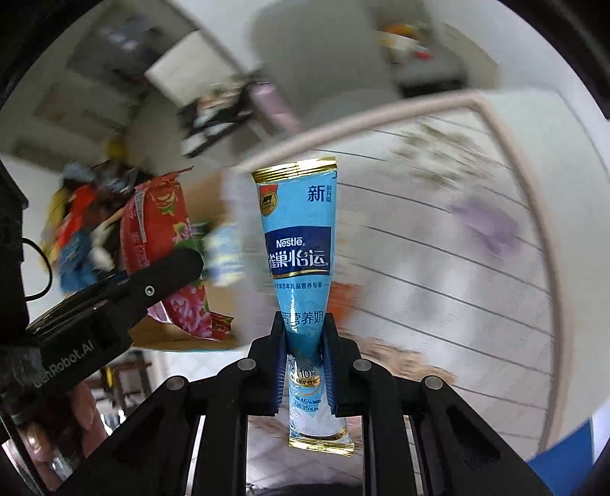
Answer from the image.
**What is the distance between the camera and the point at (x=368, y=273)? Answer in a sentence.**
The distance from the camera to the point at (x=368, y=273) comes out to 32.7 cm.

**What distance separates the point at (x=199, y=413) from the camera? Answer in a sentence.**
The distance from the camera to the point at (x=199, y=413) comes out to 6.1 cm.

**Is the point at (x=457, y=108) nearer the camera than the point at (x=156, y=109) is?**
yes

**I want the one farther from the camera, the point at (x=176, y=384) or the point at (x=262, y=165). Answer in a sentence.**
Between the point at (x=262, y=165) and the point at (x=176, y=384), the one that lies farther from the camera is the point at (x=262, y=165).

